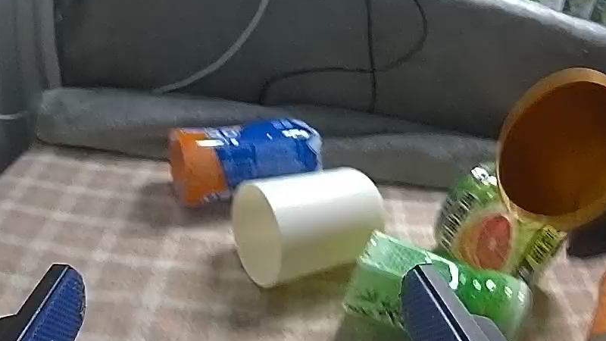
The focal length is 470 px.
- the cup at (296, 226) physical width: 68 mm
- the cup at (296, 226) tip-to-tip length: 109 mm
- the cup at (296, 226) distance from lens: 290 mm
